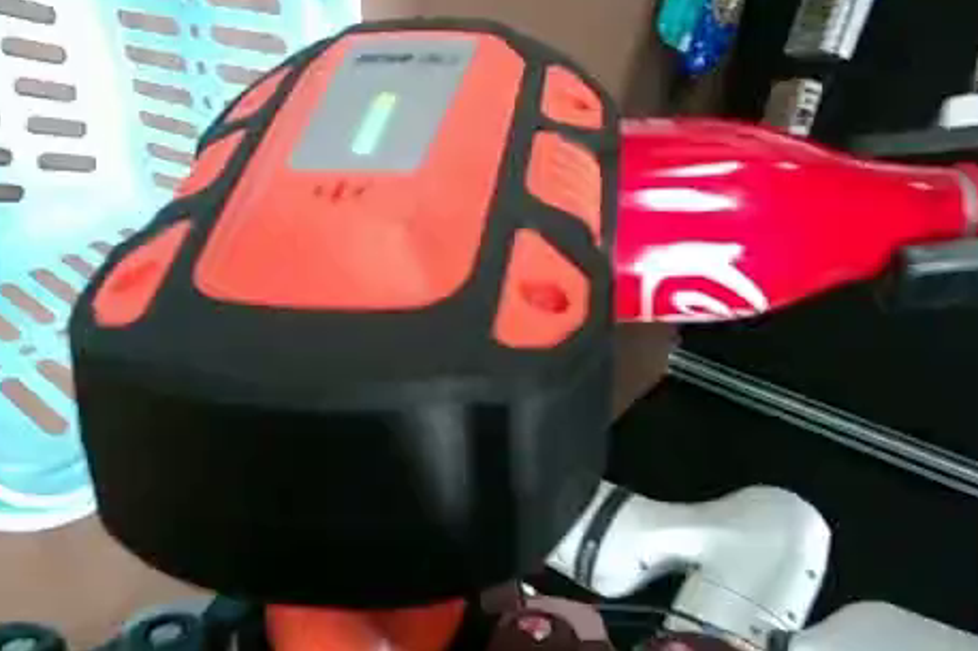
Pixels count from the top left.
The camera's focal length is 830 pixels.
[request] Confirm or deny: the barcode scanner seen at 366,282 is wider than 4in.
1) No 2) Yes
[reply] 1)
